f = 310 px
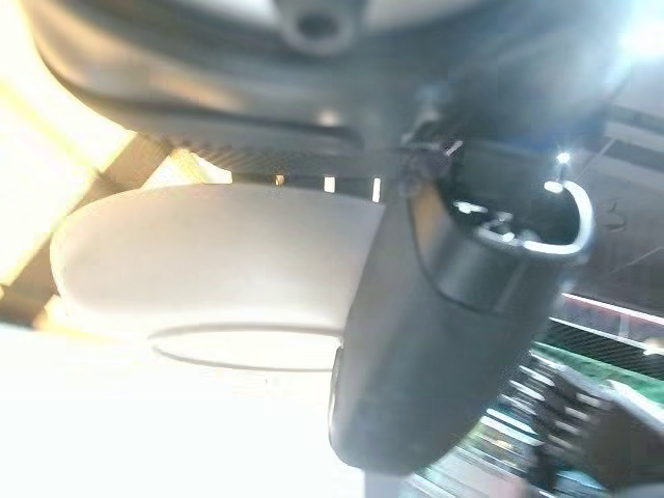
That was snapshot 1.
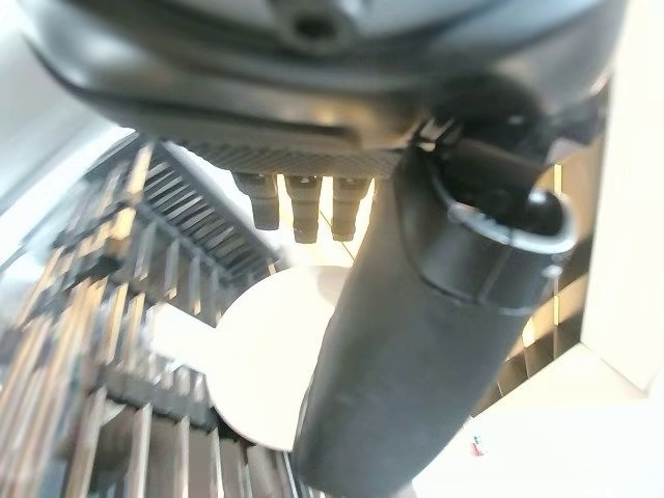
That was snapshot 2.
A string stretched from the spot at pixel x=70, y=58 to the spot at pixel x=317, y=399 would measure 8 cm.
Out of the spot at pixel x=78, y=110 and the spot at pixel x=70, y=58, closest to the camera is the spot at pixel x=70, y=58.
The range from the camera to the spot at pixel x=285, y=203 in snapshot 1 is 8 cm.
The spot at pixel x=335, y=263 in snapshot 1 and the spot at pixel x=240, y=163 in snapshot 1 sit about 3 cm from each other.
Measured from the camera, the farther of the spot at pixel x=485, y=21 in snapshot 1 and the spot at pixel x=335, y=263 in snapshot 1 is the spot at pixel x=335, y=263 in snapshot 1.
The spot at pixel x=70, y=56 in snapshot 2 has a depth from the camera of 4 cm.
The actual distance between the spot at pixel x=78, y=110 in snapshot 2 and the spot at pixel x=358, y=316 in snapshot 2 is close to 33 cm.
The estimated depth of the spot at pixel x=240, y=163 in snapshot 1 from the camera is 8 cm.
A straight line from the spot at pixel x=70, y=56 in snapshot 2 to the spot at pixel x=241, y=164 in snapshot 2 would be 4 cm long.
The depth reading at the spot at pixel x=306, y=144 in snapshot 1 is 6 cm.
